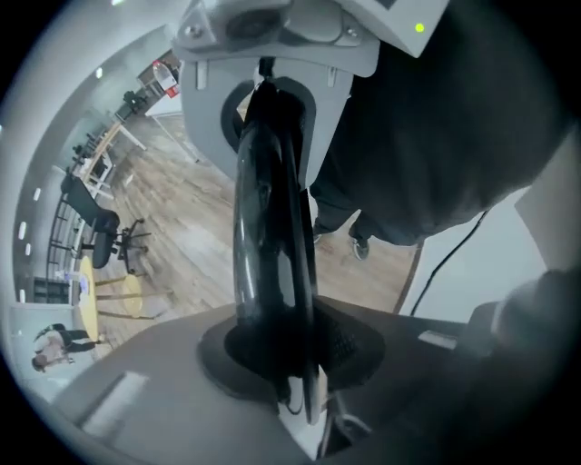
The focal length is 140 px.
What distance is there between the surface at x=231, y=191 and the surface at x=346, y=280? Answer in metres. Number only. 1.214
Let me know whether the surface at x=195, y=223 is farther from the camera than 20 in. yep
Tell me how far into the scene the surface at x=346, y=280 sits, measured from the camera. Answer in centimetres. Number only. 89.9
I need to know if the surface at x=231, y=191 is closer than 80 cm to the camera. nope
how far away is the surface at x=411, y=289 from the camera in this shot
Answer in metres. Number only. 0.738
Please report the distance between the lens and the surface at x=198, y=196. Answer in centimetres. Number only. 120.9
